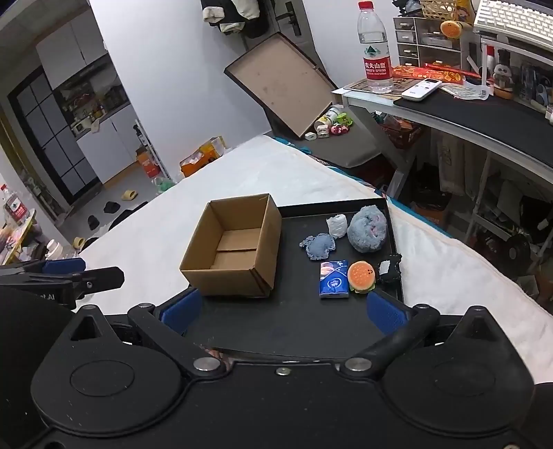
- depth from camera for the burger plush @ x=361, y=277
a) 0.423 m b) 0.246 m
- a
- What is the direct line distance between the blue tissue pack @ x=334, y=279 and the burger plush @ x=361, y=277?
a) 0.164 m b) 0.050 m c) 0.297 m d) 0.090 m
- b
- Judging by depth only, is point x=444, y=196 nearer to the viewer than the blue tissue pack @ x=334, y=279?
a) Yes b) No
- b
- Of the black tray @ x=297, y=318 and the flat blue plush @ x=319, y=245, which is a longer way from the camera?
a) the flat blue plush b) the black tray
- a
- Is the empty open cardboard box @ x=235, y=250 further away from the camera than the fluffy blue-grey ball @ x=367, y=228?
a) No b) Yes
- b
